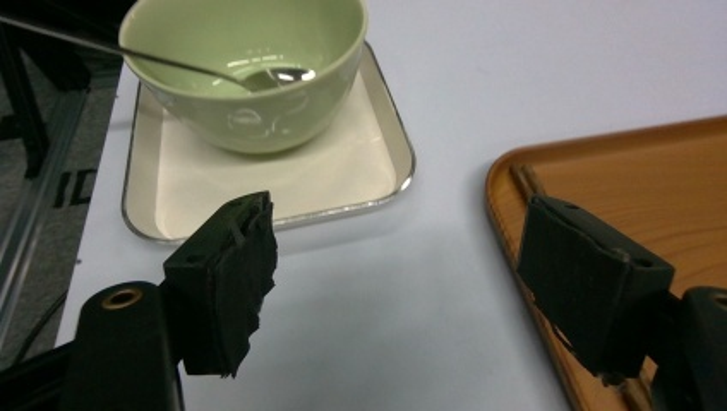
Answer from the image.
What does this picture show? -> A robot gripper's two dark fingers reach over a white table holding a pale green bowl on a white tray and a brown wooden-looking tray.
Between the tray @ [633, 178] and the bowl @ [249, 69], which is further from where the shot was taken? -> The bowl.
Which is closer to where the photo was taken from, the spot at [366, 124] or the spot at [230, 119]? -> The spot at [230, 119].
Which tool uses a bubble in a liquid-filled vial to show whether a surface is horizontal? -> A spirit level
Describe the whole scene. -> A white tabletop holds a cream-white tray with a dark rim, and a glossy light green bowl with a metal utensil in it sits on that tray. To the right is a brown tray with a wood-like surface and a thin brown stick-like item along its left edge. Two black gripper fingers with worn pads extend into the foreground, and a dark floor shows at the left.
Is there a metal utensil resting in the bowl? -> Yes, there is.
